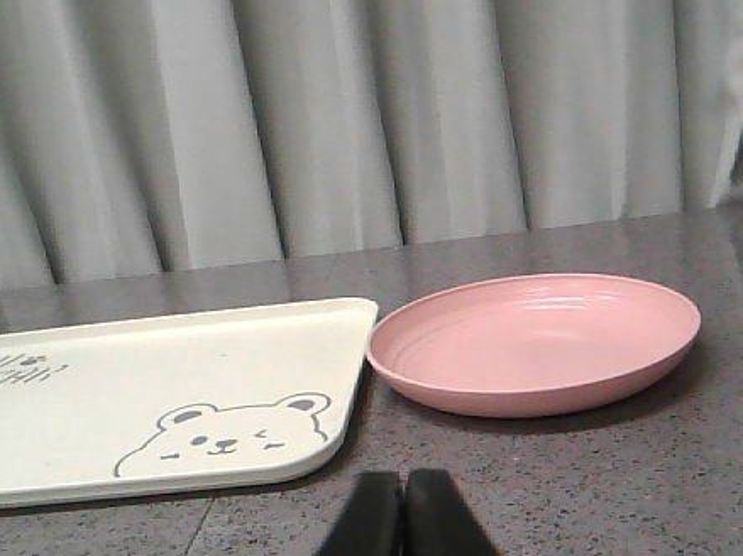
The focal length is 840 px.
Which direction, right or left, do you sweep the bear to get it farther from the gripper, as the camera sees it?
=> left
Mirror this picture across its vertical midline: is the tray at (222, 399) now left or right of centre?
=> right
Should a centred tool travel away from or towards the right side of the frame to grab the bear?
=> away from
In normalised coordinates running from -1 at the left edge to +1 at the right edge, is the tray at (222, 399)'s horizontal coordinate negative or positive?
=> negative
